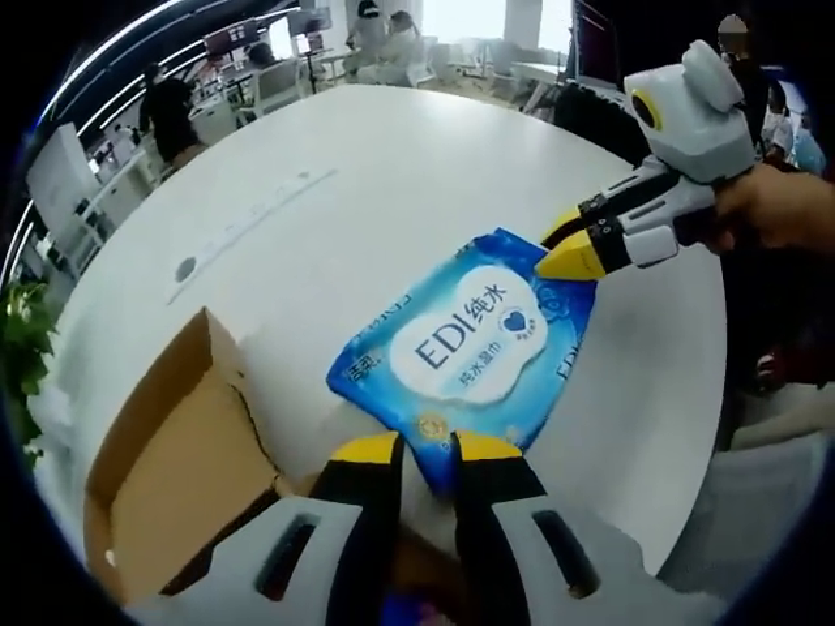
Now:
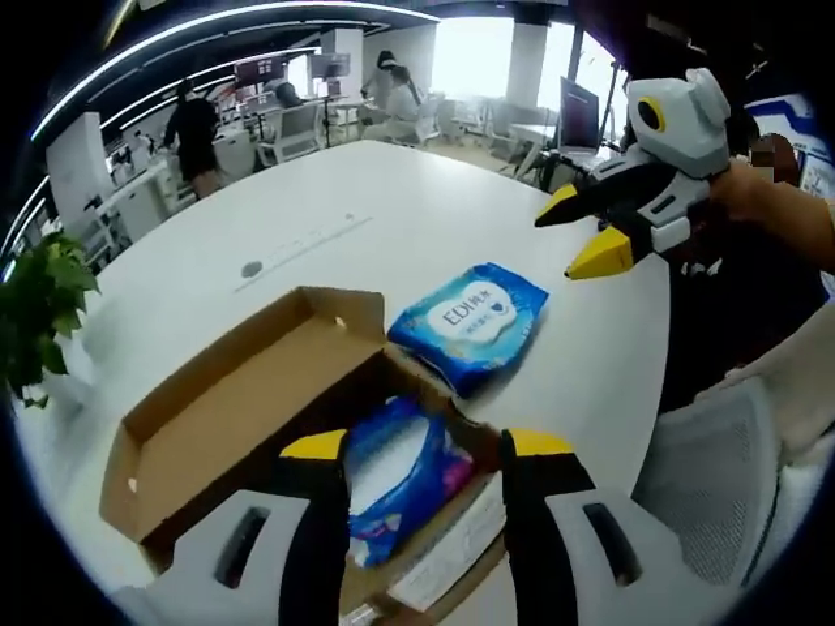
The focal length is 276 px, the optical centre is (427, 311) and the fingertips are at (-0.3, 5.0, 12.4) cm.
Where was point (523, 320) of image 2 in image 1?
[560, 344]
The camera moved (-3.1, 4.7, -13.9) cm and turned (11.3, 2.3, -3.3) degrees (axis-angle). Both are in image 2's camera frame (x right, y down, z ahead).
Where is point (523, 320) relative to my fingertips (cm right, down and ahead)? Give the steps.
Match in image 1: (560, 344)
Lens distortion: small
Corrected for the turn = (560, 344) rotated by (-11.3, -2.3, 3.3) degrees = (549, 408)
Shift in y = 408 - 320 = 88 px
Pixels from centre = 408 - 311 = 97 px
Depth = (focal length · move down - pixels from centre · move ahead) / shift = (276 · 4.7 - 97 · (-13.9)) / 88 = (1297.2 - (-1348.3)) / 88 = 2645.5 / 88 = 30.1 cm
Right of the camera ≈ 11.0 cm
Down from the camera ≈ 1.0 cm
From the fingertips = (right, down, depth) - fingertips = (11.0, 1.0, 30.1) - (-0.3, 5.0, 12.4) = (11.3, -4.0, 17.7) cm
If I closed now, would that point be between the fingertips? no
